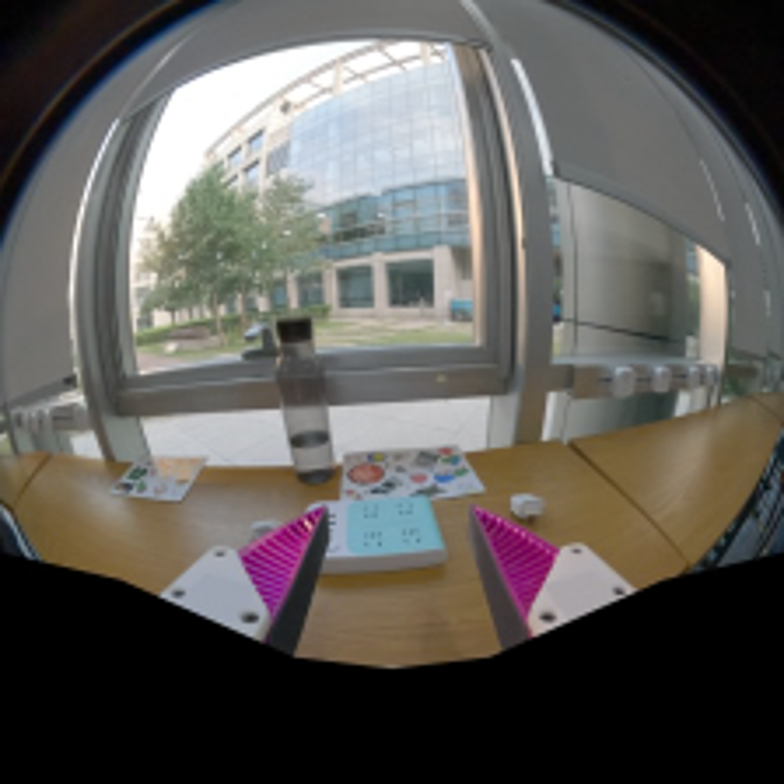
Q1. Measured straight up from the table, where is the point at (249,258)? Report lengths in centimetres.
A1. 37.4 centimeters

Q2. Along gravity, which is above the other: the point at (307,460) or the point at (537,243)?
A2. The point at (537,243)

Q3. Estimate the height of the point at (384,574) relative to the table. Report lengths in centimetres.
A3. 0.0 centimeters

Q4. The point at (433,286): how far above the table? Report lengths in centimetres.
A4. 28.7 centimeters

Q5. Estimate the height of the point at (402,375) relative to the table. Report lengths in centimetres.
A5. 13.4 centimeters

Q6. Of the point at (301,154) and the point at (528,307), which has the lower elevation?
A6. The point at (528,307)

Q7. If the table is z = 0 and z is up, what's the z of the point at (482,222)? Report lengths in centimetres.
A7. 41.8 centimeters

